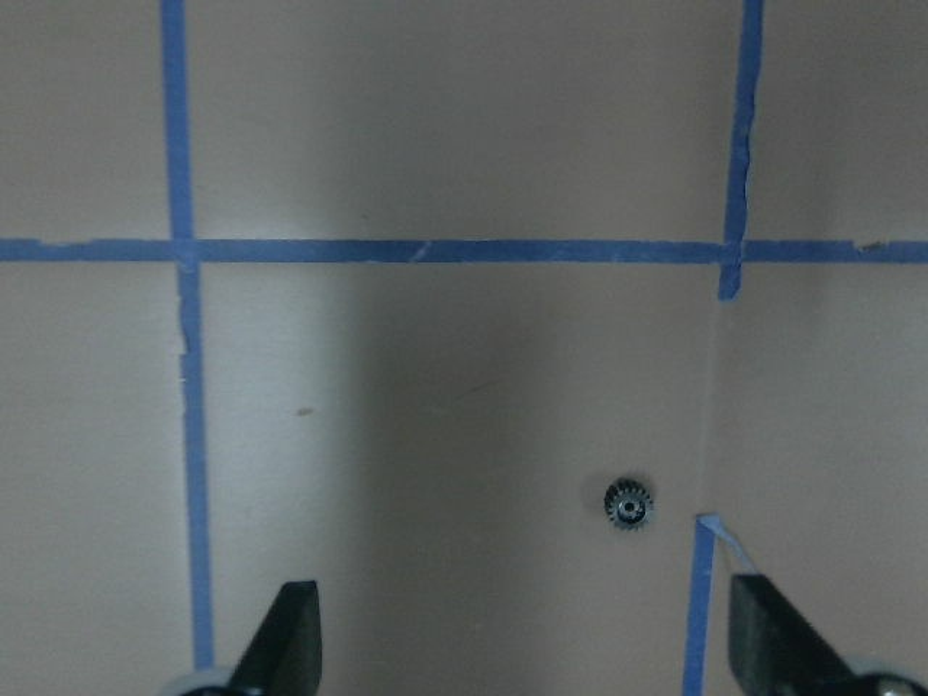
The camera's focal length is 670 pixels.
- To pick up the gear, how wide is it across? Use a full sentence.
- Edge to edge, the gear spans 0.022 m.
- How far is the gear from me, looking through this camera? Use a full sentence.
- The gear has a depth from the camera of 0.314 m.
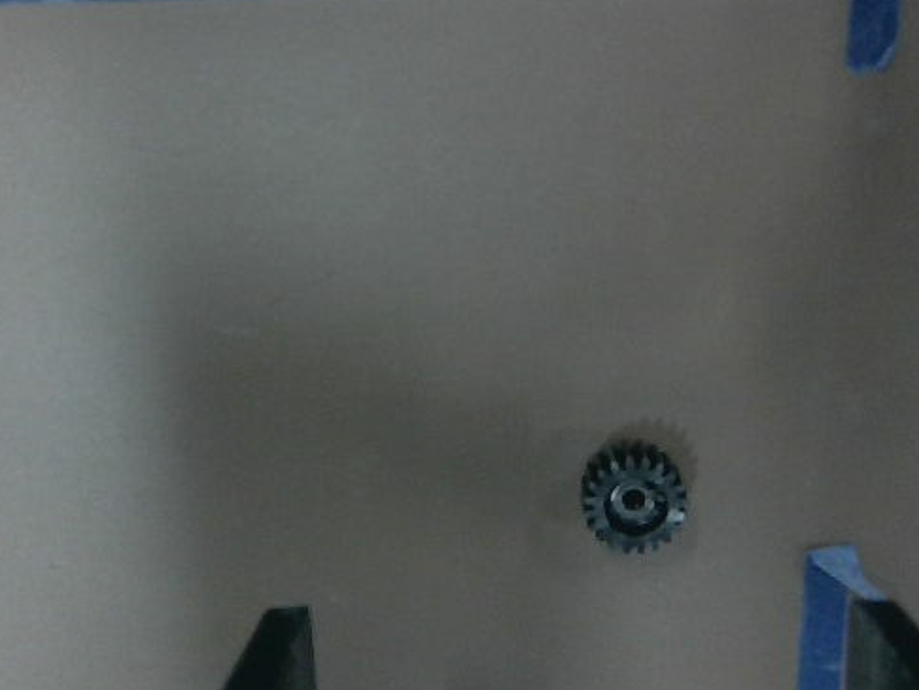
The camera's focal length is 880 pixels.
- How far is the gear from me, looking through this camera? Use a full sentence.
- The gear has a depth from the camera of 0.190 m.
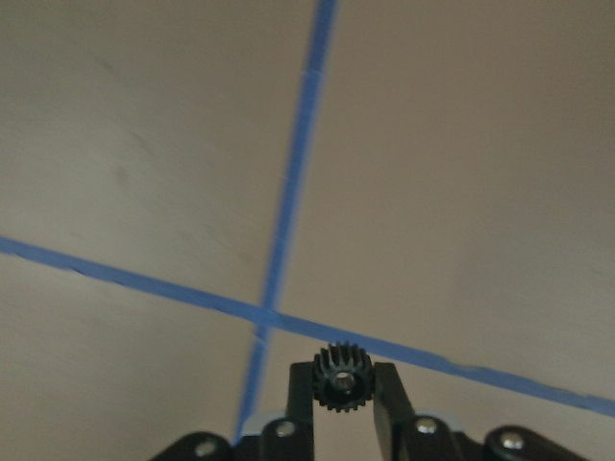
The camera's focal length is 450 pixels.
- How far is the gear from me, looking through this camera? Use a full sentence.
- The gear has a depth from the camera of 0.142 m.
